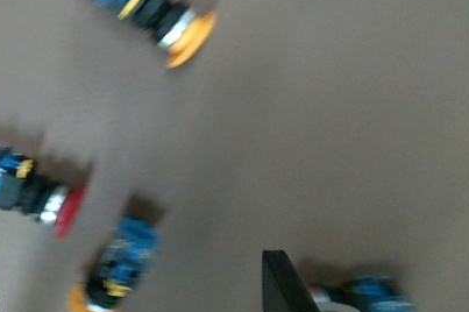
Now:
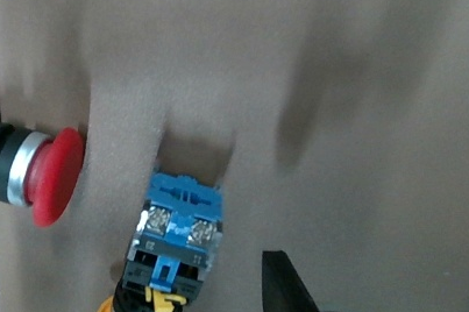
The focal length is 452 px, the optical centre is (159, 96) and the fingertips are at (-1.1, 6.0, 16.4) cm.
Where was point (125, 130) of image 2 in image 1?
[109, 191]
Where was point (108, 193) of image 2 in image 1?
[94, 225]
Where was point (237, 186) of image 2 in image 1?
[169, 231]
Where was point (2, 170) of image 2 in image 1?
[44, 205]
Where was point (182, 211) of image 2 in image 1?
[136, 240]
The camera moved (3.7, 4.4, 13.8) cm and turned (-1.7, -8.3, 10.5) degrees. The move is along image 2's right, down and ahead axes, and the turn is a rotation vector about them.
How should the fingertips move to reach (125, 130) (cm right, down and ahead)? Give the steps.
In image 1: (109, 191)
Lens distortion: small
With the camera's turn undone = (109, 191) rotated by (1.7, 8.3, -10.5) degrees = (191, 178)
Parallax in x = 191 - 125 = 66 px
Pixels from centre = 191 - 159 = 32 px
Depth = (focal length · move right - pixels from centre · move ahead) / parallax = (452 · 3.7 - 32 · 13.8) / 66 = (1672.4 - 441.6) / 66 = 1230.8 / 66 = 18.6 cm
Right of the camera = (x - centre x) · depth / focal length = (125 - 159) · 18.6 / 452 = -1.4 cm
Down from the camera = (y - centre y) · depth / focal length = (130 - 96) · 18.6 / 452 = 1.4 cm
Offset = (right, down, depth) - fingertips = (-1.4, 1.4, 18.6) - (-1.1, 6.0, 16.4) = (-0.3, -4.6, 2.2) cm
Is that point where the fingertips would close? no
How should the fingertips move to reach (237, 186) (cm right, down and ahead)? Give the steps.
In image 1: (169, 231)
Lens distortion: small
With the camera's turn undone = (169, 231) rotated by (1.7, 8.3, -10.5) degrees = (258, 209)
Parallax in y = 209 - 186 = 23 px
Pixels from centre = 209 - 96 = 113 px
Depth = (focal length · move down - pixels from centre · move ahead) / parallax = (452 · 4.4 - 113 · 13.8) / 23 = (1988.8 - 1559.4) / 23 = 429.4 / 23 = 18.7 cm
Right of the camera = (x - centre x) · depth / focal length = (237 - 159) · 18.7 / 452 = 3.2 cm
Down from the camera = (y - centre y) · depth / focal length = (186 - 96) · 18.7 / 452 = 3.7 cm
Offset = (right, down, depth) - fingertips = (3.2, 3.7, 18.7) - (-1.1, 6.0, 16.4) = (4.3, -2.3, 2.3) cm
Is that point where the fingertips would close? no
